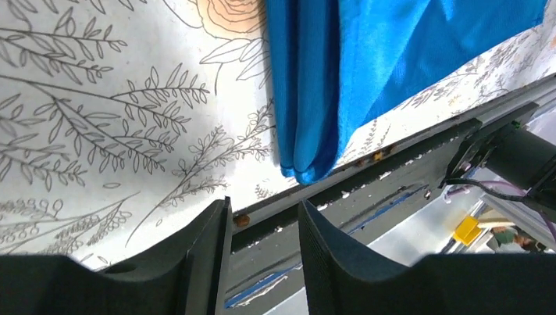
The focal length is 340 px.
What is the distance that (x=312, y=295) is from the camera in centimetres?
10.3

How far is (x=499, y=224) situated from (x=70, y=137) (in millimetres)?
1048

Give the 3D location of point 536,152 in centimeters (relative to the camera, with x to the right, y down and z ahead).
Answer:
(29.6, -0.6, 39.1)

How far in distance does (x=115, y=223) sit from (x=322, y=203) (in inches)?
5.84

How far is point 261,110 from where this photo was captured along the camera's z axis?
0.142m

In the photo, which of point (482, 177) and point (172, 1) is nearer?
point (172, 1)

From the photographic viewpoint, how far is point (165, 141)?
0.393 feet

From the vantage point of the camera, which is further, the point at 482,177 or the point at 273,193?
the point at 482,177

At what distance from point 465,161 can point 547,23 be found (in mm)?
152

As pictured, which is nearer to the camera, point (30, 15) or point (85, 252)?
point (30, 15)

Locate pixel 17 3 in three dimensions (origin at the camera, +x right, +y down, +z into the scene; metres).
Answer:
(-0.057, -0.034, 0.071)

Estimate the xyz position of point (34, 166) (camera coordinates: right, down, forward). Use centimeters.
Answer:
(-7.1, 0.3, 9.5)

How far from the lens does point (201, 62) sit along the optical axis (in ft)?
0.360

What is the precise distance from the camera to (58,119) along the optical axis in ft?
0.300

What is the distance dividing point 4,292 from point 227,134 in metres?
0.109

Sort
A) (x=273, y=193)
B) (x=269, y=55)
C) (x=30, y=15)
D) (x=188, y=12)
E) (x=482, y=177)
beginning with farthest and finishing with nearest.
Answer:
1. (x=482, y=177)
2. (x=273, y=193)
3. (x=269, y=55)
4. (x=188, y=12)
5. (x=30, y=15)

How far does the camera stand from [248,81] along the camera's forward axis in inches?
5.01

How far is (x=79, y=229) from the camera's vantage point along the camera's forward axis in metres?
0.119

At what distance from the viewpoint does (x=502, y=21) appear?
0.721 feet

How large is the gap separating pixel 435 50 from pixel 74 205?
0.194 m

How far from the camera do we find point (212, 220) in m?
0.111

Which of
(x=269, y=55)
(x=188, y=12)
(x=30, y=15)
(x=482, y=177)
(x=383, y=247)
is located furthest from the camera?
(x=482, y=177)

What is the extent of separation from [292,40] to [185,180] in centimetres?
7.0
